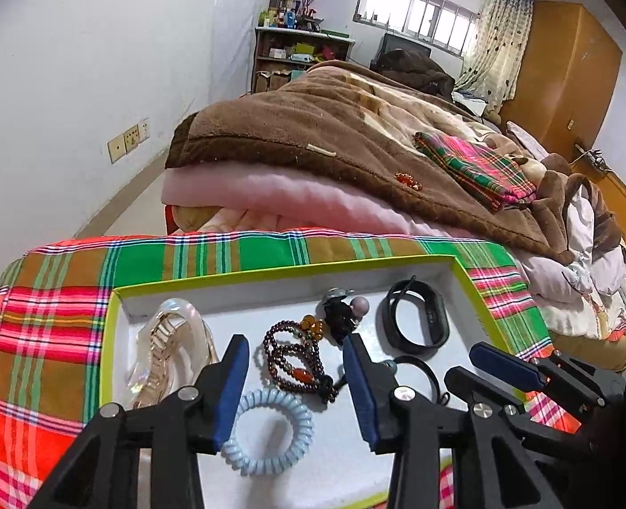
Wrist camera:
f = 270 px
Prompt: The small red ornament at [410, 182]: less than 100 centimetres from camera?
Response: yes

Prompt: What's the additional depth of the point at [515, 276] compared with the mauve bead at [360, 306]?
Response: The extra depth of the point at [515, 276] over the mauve bead at [360, 306] is 8.8 centimetres.

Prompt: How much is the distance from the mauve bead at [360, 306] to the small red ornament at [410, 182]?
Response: In the real scene, the mauve bead at [360, 306] and the small red ornament at [410, 182] are separated by 32.1 centimetres, point to point.

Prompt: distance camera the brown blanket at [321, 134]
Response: The brown blanket at [321, 134] appears at a camera distance of 38.6 centimetres.

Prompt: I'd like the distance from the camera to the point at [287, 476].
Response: The distance between the camera and the point at [287, 476] comes out to 11.7 centimetres.

